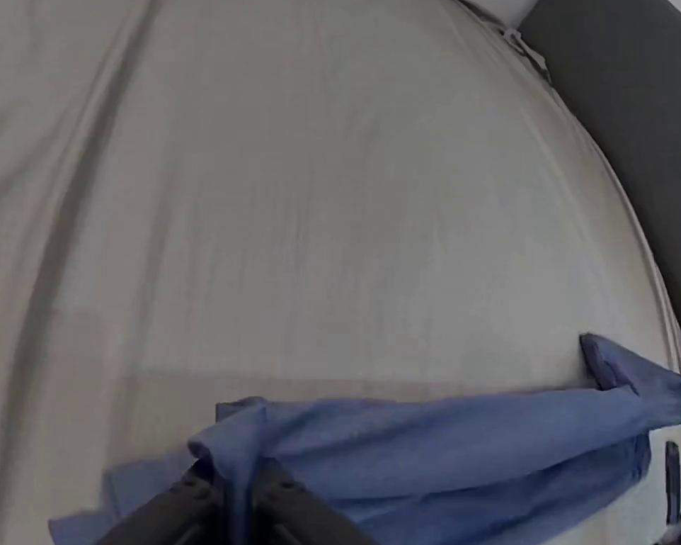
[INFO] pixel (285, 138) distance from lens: 36 centimeters
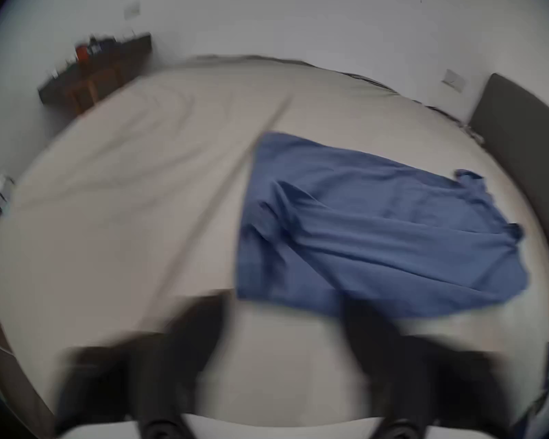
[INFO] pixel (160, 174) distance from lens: 26 centimeters
